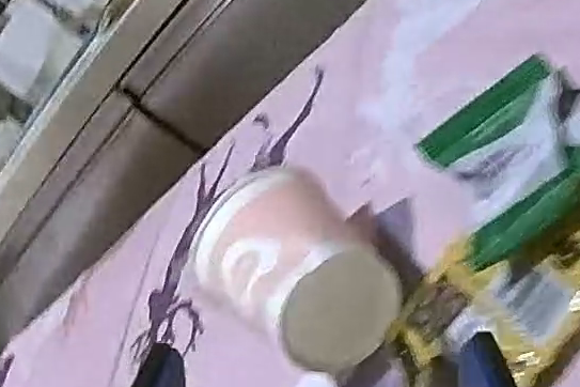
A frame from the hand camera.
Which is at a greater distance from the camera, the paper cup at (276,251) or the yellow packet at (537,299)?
The paper cup.
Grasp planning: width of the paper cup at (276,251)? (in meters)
0.055 meters.
